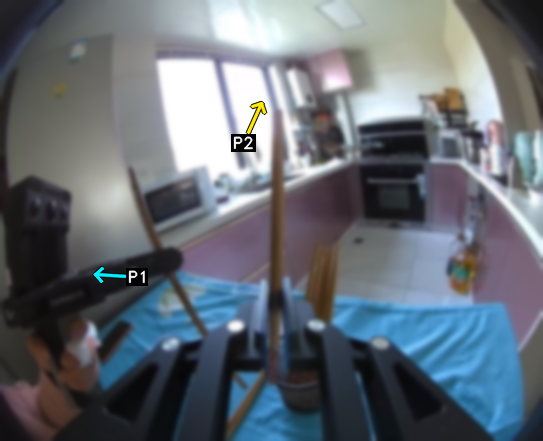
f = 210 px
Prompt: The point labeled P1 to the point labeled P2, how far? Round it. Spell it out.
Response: Ninety-seven inches

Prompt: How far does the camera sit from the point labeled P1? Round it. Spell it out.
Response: Four inches

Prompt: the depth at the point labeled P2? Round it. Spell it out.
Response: Eighty inches

